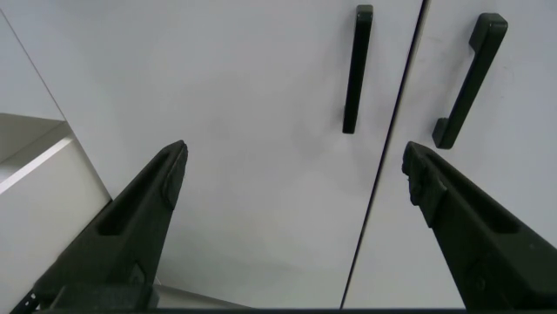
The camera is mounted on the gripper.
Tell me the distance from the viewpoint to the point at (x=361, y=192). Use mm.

326mm

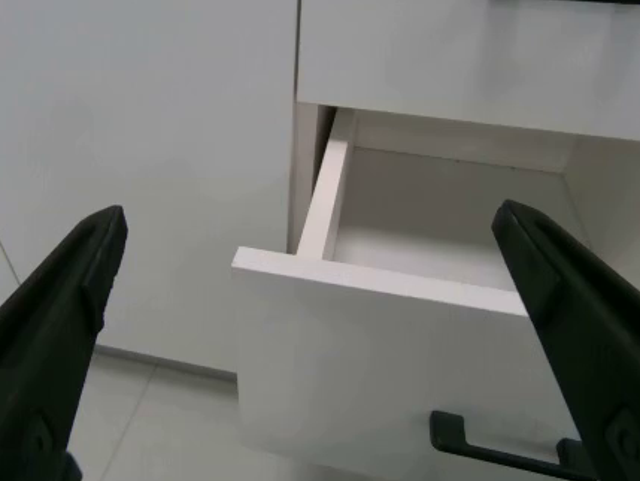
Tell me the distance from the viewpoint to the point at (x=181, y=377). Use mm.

813mm

